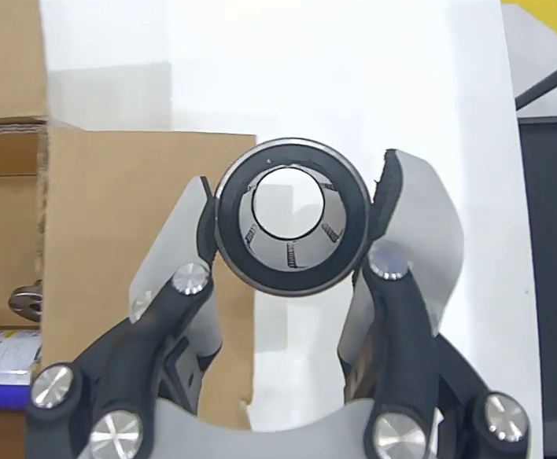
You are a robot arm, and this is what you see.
camera-to-sleeve located at (235, 252) distance (millimeters) ... 116
camera-to-spot at pixel (555, 355) distance (millimeters) ... 890
camera-to-spot at pixel (236, 295) distance (millimeters) ... 214
